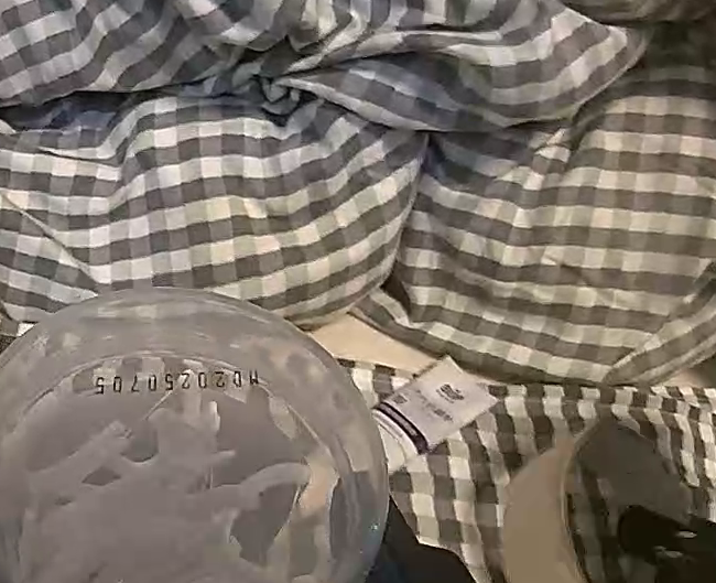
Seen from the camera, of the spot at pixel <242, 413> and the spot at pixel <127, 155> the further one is the spot at pixel <127, 155>.
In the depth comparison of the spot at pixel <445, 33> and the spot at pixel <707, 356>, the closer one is the spot at pixel <445, 33>.
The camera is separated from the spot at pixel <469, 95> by twenty-six centimetres.
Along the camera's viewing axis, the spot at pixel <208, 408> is nine centimetres out.
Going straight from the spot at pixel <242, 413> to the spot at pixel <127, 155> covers twenty-three centimetres.
